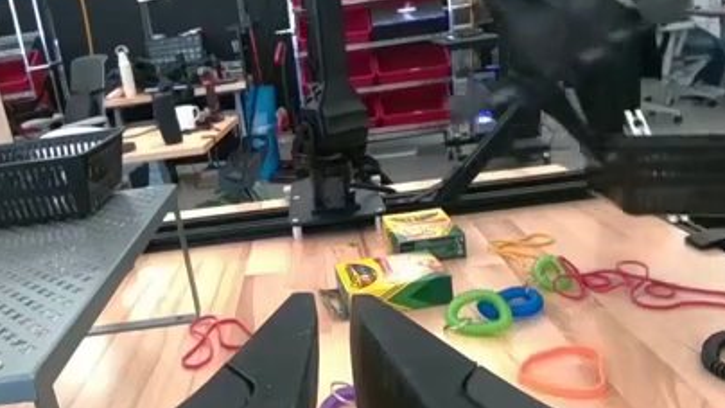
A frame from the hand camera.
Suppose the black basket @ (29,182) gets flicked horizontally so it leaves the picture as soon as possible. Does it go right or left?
left
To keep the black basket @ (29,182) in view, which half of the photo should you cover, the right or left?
right
